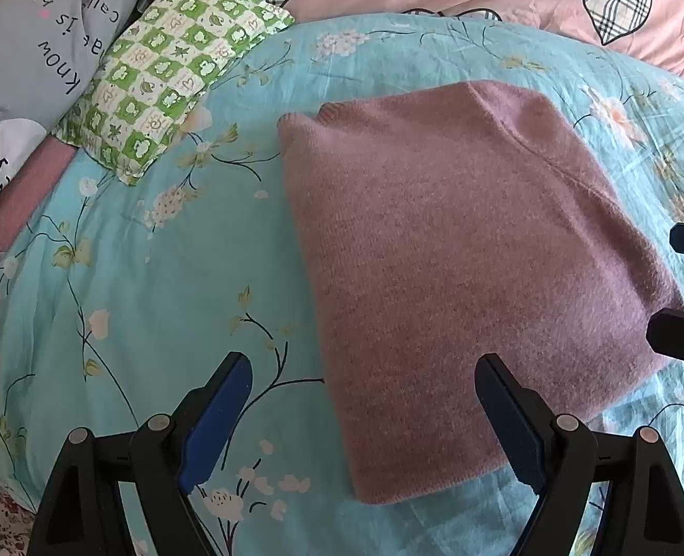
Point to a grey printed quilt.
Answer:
(21, 65)

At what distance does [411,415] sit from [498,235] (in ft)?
0.372

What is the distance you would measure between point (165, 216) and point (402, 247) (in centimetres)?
25.4

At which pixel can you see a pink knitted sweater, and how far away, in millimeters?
[463,252], 171 millimeters

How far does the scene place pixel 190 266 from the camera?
261 millimetres

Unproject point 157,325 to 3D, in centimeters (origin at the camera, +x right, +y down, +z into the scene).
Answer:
(-15.5, 4.0, 23.4)

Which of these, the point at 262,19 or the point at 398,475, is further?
the point at 262,19

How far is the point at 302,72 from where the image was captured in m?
0.354

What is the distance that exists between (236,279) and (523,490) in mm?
258

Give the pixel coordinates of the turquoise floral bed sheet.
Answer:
(136, 283)

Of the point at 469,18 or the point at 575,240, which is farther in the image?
the point at 469,18

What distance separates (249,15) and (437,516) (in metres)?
0.620

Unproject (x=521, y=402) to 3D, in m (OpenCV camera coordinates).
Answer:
(0.051, 0.037, 0.077)

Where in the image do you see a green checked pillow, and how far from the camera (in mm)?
(172, 65), 332 mm

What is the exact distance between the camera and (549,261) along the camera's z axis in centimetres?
15.8

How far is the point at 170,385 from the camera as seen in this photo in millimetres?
208

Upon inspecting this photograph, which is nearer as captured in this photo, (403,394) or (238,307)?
(403,394)

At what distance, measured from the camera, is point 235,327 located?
0.228m

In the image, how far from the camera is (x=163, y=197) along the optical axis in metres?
0.310

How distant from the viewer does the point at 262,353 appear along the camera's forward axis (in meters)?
0.215

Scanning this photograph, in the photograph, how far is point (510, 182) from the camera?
18.8cm
